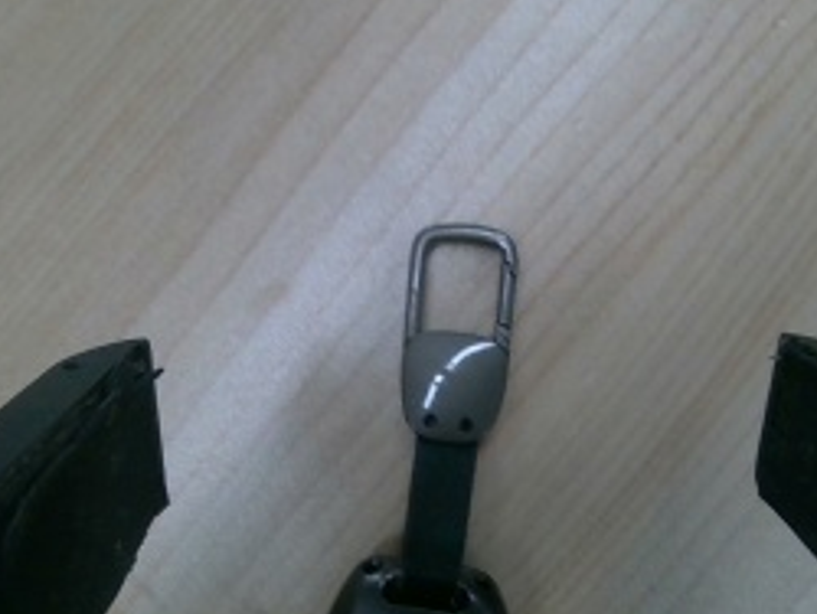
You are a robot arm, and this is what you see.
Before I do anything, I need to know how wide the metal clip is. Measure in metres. About 0.020 m.
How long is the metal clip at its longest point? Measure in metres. I'd put the metal clip at 0.042 m.
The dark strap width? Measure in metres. 0.011 m
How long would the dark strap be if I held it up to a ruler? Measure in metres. 0.031 m or so.
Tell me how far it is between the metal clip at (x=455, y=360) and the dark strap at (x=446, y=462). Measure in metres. They're about 0.020 m apart.
